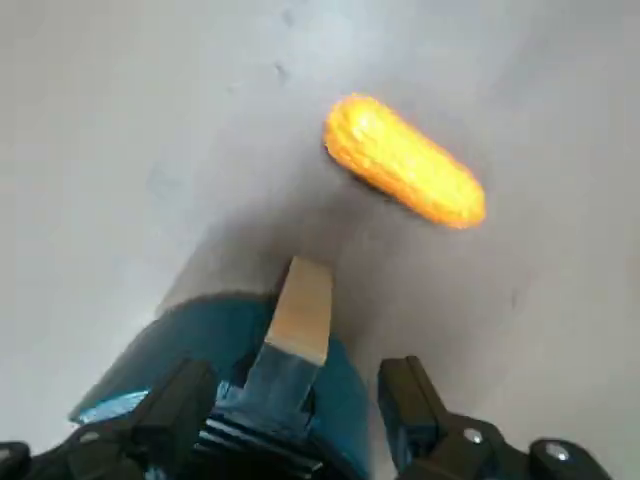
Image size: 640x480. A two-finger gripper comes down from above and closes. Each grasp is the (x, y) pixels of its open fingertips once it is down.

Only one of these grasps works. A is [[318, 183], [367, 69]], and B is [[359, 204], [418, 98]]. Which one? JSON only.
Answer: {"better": "B", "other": "off_balance"}

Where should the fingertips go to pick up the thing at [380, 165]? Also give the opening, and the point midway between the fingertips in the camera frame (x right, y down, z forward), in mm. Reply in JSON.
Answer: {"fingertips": [[379, 204], [434, 126]], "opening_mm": 67, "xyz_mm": [60, -56, 280]}

